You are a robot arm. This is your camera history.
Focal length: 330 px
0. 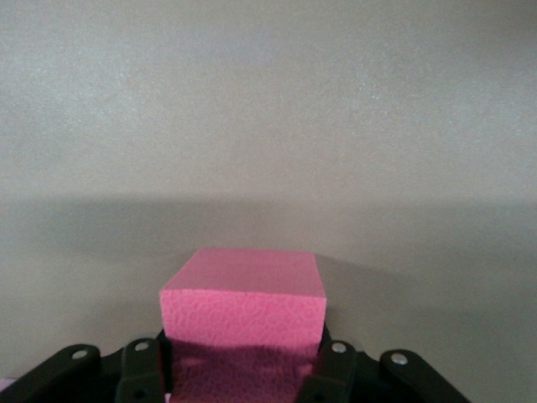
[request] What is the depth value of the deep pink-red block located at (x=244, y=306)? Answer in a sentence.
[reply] The camera is separated from the deep pink-red block located at (x=244, y=306) by 11.4 centimetres.
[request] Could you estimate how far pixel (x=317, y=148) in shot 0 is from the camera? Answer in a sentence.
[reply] The distance between the lens and pixel (x=317, y=148) in shot 0 is 16.1 centimetres.
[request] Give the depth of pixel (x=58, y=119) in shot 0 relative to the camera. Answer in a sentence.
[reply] The scene depth at pixel (x=58, y=119) in shot 0 is 16.5 centimetres.
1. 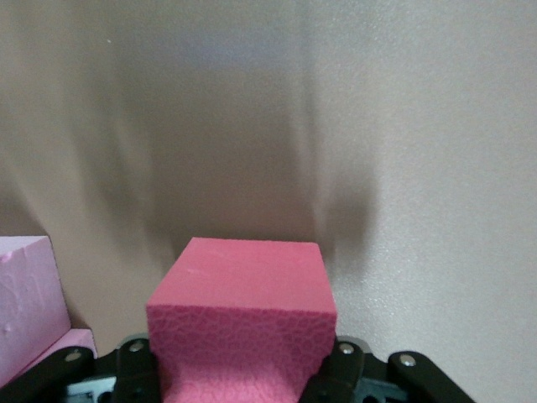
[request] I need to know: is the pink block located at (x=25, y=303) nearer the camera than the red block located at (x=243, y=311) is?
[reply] No.
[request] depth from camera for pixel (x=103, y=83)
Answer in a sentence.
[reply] Pixel (x=103, y=83) is at a depth of 15.3 centimetres.
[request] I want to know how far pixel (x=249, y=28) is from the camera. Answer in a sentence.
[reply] Pixel (x=249, y=28) appears at a camera distance of 14.0 centimetres.
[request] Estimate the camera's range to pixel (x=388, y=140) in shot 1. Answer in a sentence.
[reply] As far as I can tell, pixel (x=388, y=140) in shot 1 is 14.4 centimetres from the camera.
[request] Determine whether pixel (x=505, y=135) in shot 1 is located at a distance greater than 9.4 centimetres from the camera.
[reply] Yes.
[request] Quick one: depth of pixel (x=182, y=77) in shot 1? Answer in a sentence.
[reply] The distance from the camera to pixel (x=182, y=77) in shot 1 is 14.8 centimetres.
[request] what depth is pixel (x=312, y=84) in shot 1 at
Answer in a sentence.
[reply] Pixel (x=312, y=84) in shot 1 has a depth from the camera of 14.2 centimetres.
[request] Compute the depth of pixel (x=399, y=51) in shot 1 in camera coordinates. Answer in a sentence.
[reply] Along the camera's viewing axis, pixel (x=399, y=51) in shot 1 is 13.5 centimetres out.
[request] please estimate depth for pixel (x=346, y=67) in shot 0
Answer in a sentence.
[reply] Seen from the camera, pixel (x=346, y=67) in shot 0 lies at a depth of 15.4 centimetres.
